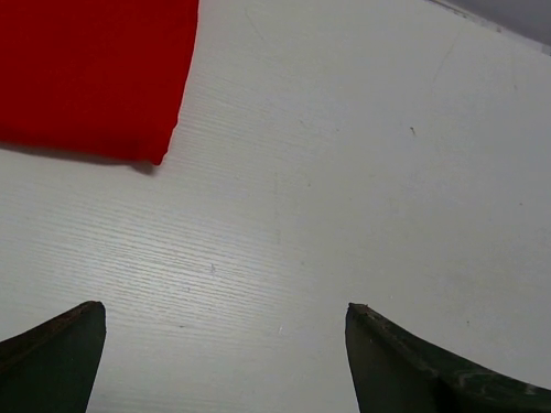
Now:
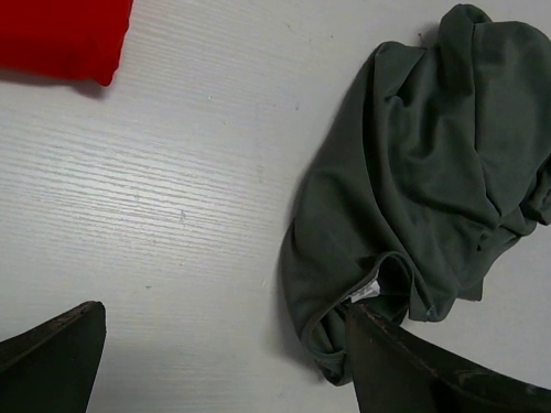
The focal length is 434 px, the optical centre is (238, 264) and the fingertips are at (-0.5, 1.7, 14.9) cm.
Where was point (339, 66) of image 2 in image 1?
[345, 152]
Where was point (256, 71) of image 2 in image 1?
[275, 155]
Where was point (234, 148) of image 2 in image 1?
[256, 215]
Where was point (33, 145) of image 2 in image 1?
[98, 209]
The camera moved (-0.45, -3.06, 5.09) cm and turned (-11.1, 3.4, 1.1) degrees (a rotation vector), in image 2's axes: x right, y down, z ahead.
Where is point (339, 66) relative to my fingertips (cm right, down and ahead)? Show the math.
Match in image 1: (345, 152)
Lens distortion: small, but the shift is too small to rely on once the turn is undone
Estimated depth ≈ 33.2 cm
Right of the camera = (x - centre x) × depth / focal length = (339 - 238) × 33.2 / 434 = 7.7 cm
Down from the camera = (y - centre y) × depth / focal length = (66 - 264) × 33.2 / 434 = -15.1 cm
From the fingertips = (right, down, depth) - fingertips = (7.7, -15.1, 33.2) - (-0.5, 1.7, 14.9) = (8.2, -16.8, 18.3) cm
If I closed now, would that point be between the fingertips? no
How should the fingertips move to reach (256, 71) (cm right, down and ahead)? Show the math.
Match in image 1: (275, 155)
Lens distortion: small, but the shift is too small to rely on once the turn is undone
Estimated depth ≈ 30.7 cm
Right of the camera ≈ 1.3 cm
Down from the camera ≈ -13.8 cm
From the fingertips = (right, down, depth) - fingertips = (1.3, -13.8, 30.7) - (-0.5, 1.7, 14.9) = (1.8, -15.5, 15.8) cm
If I closed now, would that point be between the fingertips? no
